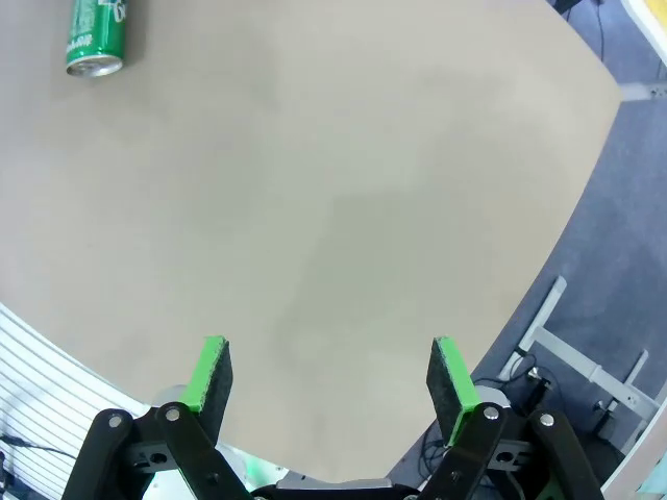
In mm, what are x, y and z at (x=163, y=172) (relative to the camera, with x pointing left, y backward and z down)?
(143, -289, -72)

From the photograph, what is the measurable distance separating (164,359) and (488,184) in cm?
34.9

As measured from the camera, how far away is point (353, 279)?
333mm

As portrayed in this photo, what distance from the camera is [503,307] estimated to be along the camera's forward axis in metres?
0.365

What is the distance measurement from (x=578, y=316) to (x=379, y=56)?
5.271 ft

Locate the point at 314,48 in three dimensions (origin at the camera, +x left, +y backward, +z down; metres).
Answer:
(0.017, -0.284, -0.177)

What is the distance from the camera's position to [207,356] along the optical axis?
0.114m

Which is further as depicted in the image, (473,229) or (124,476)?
(473,229)

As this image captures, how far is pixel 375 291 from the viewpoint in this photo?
0.338 meters

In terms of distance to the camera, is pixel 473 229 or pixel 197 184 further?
pixel 473 229

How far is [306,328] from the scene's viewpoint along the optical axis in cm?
33.6

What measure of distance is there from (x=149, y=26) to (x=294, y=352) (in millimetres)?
326

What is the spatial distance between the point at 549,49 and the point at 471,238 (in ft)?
0.751

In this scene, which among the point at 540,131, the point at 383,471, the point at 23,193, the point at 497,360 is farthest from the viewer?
the point at 497,360

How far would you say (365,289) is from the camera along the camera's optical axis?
33.6 cm

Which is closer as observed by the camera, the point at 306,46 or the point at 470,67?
the point at 306,46

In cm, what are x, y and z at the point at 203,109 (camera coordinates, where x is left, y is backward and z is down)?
(10.8, -28.3, -12.3)

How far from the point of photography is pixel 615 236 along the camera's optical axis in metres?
1.382

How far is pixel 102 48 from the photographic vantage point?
220 millimetres

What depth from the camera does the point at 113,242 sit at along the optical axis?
0.963 ft

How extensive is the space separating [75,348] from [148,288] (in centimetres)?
11.5

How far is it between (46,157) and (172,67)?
0.478 feet

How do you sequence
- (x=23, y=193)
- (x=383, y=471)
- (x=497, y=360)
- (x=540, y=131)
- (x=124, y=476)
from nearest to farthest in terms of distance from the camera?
(x=124, y=476)
(x=23, y=193)
(x=540, y=131)
(x=383, y=471)
(x=497, y=360)
